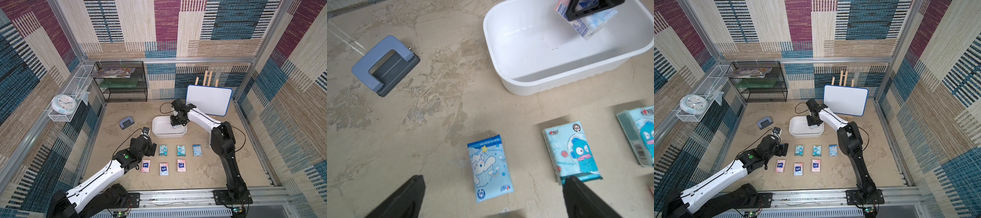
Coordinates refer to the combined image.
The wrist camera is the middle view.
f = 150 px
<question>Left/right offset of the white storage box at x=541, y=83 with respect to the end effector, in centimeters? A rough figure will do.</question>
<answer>That's 6 centimeters right.</answer>
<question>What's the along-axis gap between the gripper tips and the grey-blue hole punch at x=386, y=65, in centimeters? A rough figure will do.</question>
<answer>About 24 centimeters.</answer>
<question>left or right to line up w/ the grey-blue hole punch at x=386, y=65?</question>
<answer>Easy: left.</answer>
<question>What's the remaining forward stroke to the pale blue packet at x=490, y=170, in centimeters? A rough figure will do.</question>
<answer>7 centimeters forward.</answer>
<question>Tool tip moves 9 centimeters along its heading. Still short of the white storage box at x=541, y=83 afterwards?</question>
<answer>Yes</answer>
